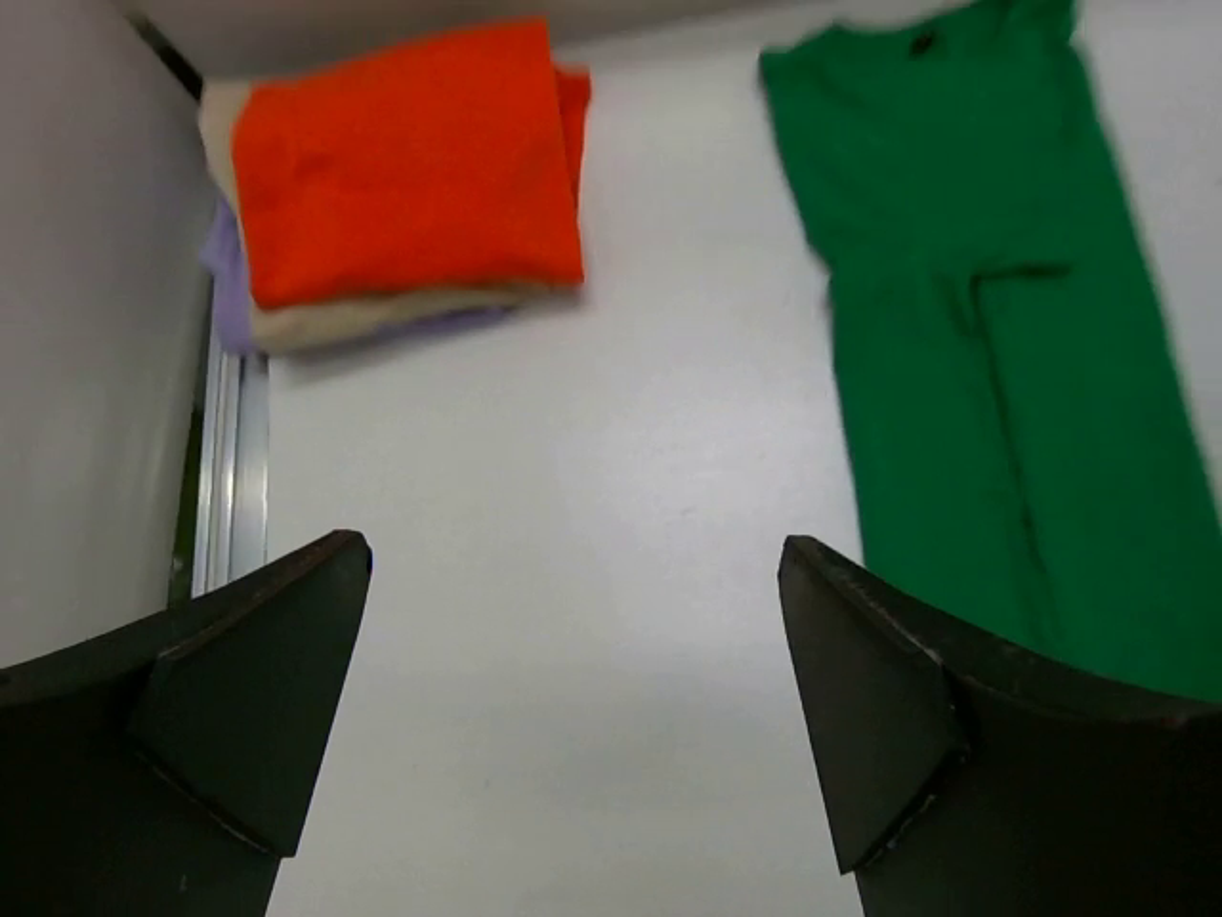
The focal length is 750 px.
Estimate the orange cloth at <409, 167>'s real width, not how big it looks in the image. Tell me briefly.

The orange cloth at <409, 167> is roughly 0.249 meters across.

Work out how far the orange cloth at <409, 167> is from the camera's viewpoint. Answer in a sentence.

Judging by eye, the orange cloth at <409, 167> is 0.506 meters from the camera.

